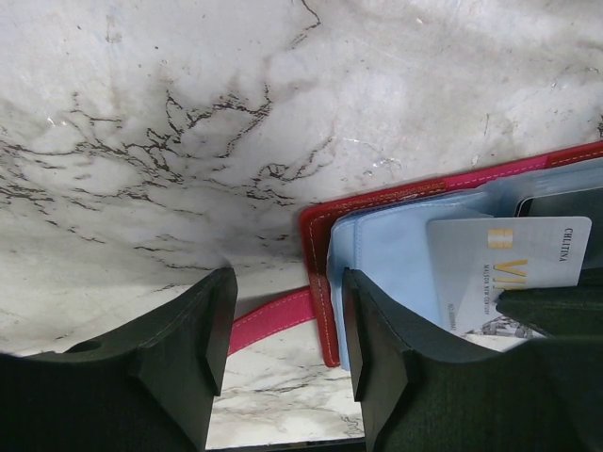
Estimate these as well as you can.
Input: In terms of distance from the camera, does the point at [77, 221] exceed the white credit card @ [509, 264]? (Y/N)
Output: N
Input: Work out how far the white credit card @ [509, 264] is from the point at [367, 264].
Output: about 0.060 m
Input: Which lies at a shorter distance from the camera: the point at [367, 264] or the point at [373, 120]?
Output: the point at [373, 120]
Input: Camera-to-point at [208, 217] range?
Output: about 0.133 m
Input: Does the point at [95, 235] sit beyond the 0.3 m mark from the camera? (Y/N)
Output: N
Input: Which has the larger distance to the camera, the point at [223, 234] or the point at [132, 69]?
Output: the point at [223, 234]
